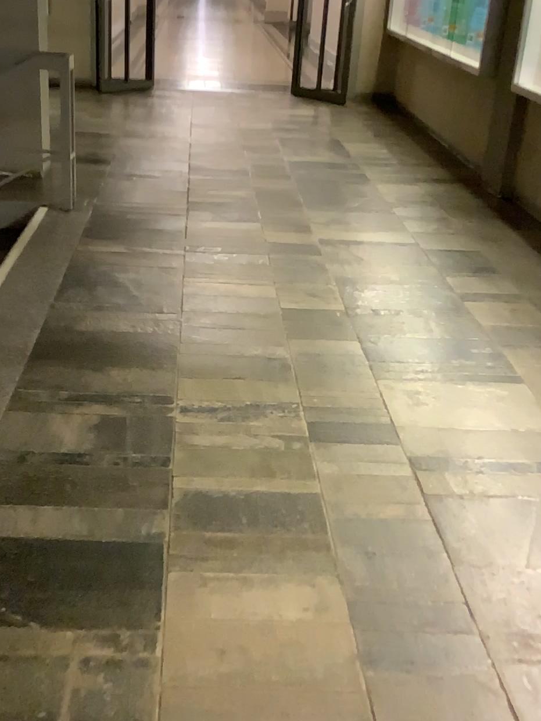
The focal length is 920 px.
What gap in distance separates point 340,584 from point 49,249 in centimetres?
298

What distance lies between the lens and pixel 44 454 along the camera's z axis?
9.50 feet

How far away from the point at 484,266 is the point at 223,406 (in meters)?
2.25

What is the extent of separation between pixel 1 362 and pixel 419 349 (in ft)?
5.59

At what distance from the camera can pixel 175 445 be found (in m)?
3.00

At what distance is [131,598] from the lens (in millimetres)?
2304

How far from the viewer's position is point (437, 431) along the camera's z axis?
323 cm

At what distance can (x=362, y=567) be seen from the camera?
8.16ft

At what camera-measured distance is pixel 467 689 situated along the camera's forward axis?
210cm

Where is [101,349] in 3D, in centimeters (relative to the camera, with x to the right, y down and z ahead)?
(-68, -4, 367)

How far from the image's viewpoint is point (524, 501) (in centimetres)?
286

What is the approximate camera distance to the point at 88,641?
7.04 feet

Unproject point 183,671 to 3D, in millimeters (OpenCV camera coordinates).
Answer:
(-193, 694, 2080)

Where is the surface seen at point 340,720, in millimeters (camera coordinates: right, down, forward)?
(147, 756, 1986)

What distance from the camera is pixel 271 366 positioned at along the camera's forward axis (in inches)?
142
